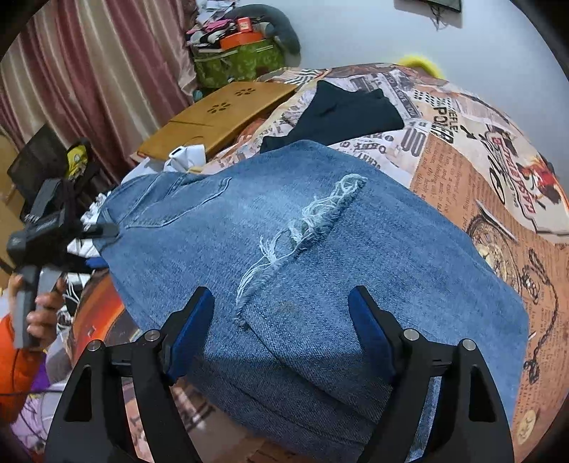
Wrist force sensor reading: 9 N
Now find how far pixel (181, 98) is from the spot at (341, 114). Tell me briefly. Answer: Roughly 144.2 centimeters in a straight line.
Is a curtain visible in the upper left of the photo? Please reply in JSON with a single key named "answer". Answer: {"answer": "yes"}
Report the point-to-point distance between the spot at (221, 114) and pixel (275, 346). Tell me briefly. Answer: About 66.5 centimeters apart.
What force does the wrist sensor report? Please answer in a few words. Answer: 9 N
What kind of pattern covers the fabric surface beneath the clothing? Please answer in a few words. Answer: A newspaper-style print
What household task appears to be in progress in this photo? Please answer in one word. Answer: Folding
